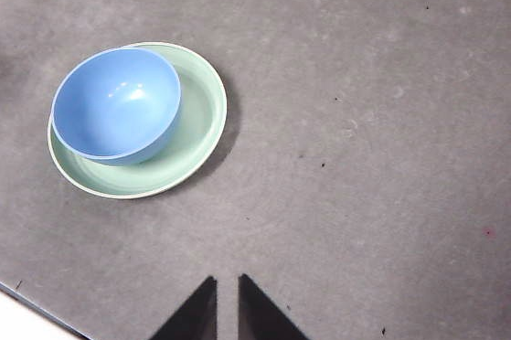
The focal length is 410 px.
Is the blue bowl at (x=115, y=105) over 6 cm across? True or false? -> True.
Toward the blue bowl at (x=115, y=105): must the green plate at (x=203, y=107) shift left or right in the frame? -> left
